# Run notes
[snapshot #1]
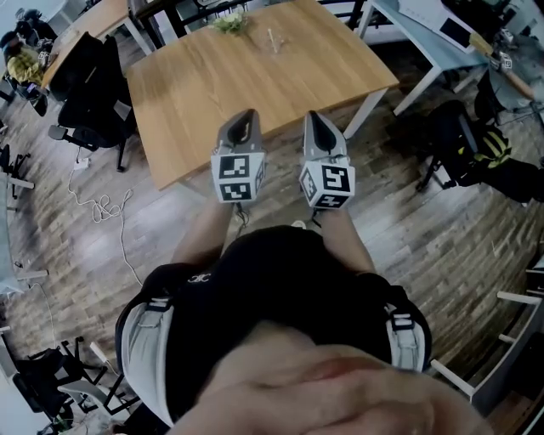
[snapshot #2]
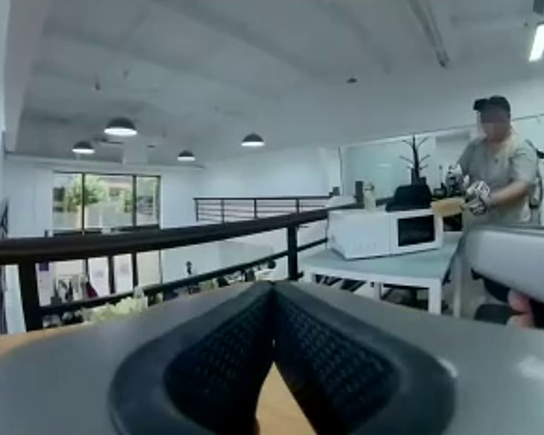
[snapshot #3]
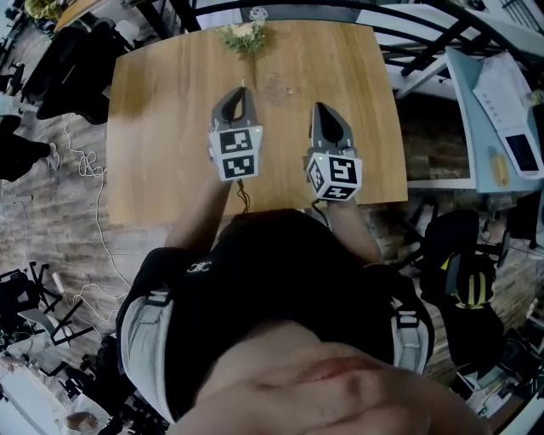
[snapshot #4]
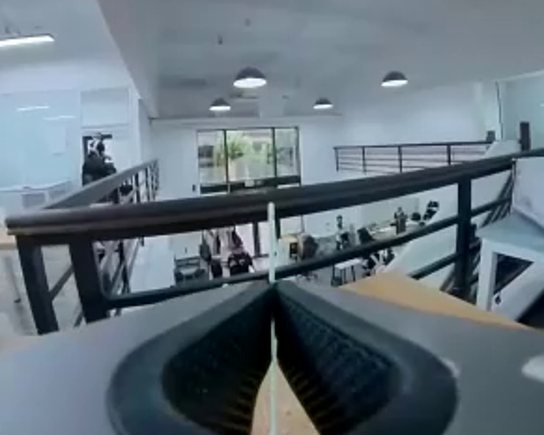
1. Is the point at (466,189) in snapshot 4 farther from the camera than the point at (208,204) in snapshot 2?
No.
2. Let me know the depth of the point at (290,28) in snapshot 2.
12.2ft.
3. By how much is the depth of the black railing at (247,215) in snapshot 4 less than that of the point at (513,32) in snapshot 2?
7.7ft.
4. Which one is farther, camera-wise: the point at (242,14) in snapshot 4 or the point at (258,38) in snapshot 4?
The point at (258,38) in snapshot 4.
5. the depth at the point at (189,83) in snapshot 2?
17.3ft.
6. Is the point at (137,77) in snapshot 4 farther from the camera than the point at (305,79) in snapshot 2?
No.
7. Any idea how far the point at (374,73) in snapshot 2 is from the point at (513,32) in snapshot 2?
9.5ft.
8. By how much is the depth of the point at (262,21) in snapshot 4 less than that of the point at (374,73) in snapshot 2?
3.6ft.
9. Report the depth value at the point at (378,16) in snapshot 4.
14.2ft.
